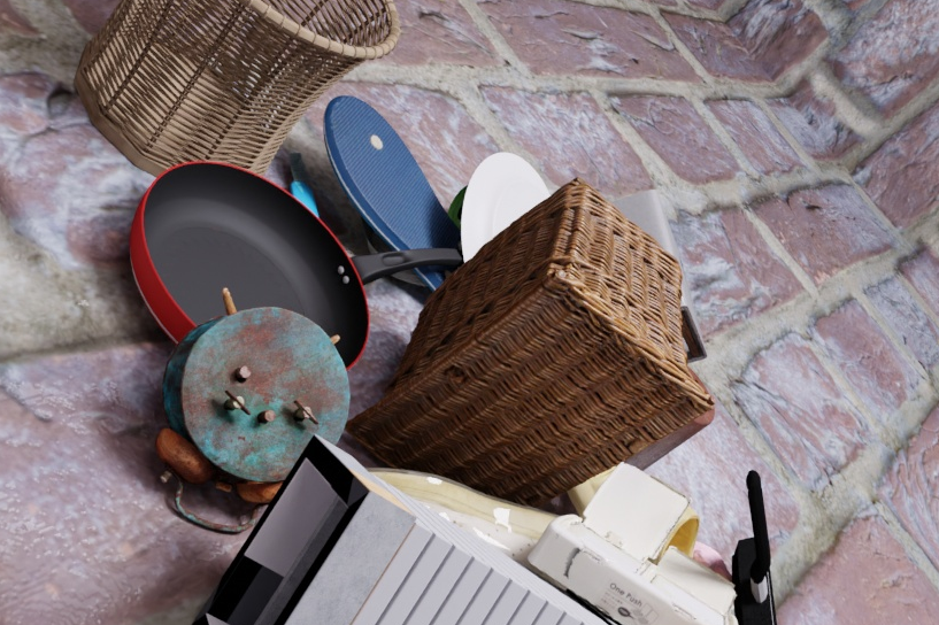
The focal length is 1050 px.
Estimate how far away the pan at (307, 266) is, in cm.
89.6
